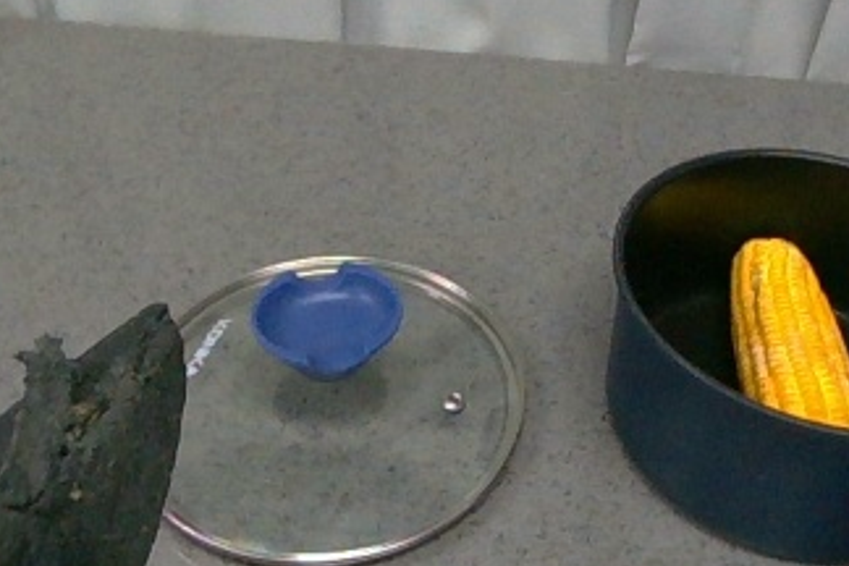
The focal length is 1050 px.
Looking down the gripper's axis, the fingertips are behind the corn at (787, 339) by 252 mm.
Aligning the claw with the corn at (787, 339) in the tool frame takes 101 mm to the right and 213 mm down.
